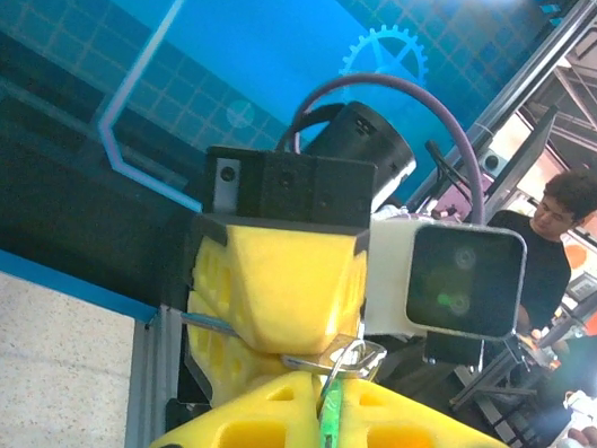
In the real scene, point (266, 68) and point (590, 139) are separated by 5284 mm, point to point.
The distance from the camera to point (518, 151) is 642 mm.
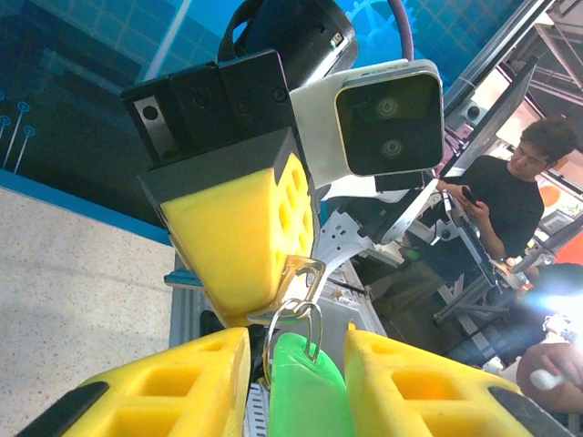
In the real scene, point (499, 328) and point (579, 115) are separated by 3268 mm, point to point.
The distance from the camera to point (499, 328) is 2803 mm.
